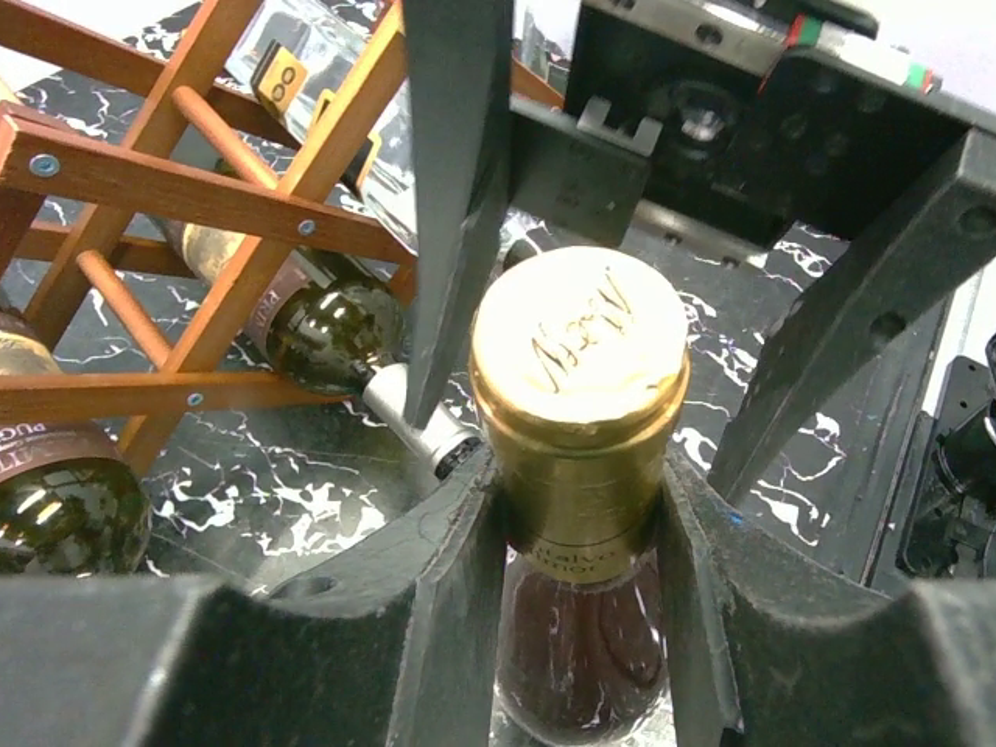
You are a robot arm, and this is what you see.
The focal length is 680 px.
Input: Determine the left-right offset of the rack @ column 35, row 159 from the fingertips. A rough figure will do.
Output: left: 17cm
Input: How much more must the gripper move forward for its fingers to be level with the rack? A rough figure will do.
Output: 10cm
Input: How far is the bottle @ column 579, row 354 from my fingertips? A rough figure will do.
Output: 6cm
